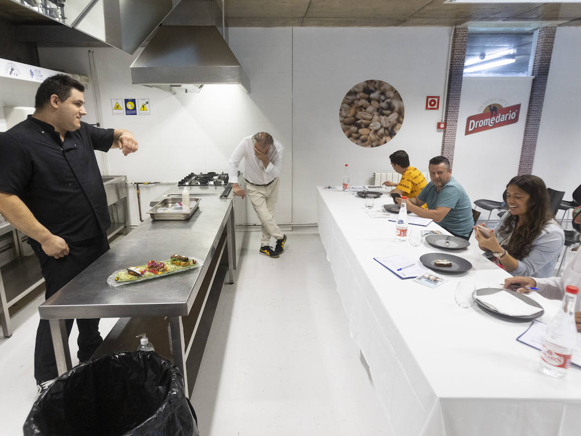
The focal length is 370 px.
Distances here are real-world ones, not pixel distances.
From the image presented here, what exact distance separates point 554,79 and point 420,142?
205cm

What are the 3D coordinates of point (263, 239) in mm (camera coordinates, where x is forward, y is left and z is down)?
(4823, 344, 288)

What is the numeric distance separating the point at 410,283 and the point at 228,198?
7.53ft

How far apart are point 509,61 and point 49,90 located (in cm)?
579

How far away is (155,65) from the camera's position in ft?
11.2

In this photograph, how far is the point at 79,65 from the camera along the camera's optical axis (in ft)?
16.4

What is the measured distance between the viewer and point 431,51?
5122 mm

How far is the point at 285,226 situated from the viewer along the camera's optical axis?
5.70 meters

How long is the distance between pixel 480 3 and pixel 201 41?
2984 millimetres

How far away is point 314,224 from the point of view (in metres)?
5.73

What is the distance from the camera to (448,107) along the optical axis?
208 inches

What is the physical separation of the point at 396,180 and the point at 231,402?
405 cm

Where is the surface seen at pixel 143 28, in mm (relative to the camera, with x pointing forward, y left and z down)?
(3375, 1306, -1680)

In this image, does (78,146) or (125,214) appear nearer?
(78,146)

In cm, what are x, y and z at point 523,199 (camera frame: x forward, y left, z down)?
(224, -144, -11)

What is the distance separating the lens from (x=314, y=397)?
7.53 ft

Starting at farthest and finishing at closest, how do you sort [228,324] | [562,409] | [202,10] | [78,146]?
[202,10]
[228,324]
[78,146]
[562,409]

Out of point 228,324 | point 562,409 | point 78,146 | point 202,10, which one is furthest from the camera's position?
point 202,10

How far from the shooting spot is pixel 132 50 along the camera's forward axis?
11.2 feet

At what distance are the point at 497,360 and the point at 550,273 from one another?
1313 mm

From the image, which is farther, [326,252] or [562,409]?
[326,252]

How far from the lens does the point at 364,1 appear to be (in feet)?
12.9

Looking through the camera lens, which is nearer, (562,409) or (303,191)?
(562,409)
